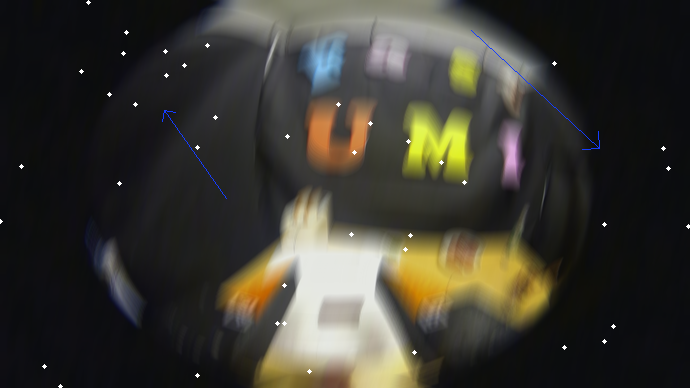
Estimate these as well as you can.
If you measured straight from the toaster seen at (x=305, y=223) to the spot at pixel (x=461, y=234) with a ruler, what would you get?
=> 785 mm.
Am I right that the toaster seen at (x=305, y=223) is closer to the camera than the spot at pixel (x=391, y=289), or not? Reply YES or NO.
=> NO.
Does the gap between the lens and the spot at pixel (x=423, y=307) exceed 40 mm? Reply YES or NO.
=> YES.
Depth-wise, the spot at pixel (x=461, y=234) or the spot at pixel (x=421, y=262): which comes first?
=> The spot at pixel (x=421, y=262).
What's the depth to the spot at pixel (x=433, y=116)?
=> 653 mm.
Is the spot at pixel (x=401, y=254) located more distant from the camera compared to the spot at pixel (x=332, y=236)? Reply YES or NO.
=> NO.
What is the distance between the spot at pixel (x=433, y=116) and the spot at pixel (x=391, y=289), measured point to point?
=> 842 mm.
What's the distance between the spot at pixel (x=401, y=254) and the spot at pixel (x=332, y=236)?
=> 307 mm.
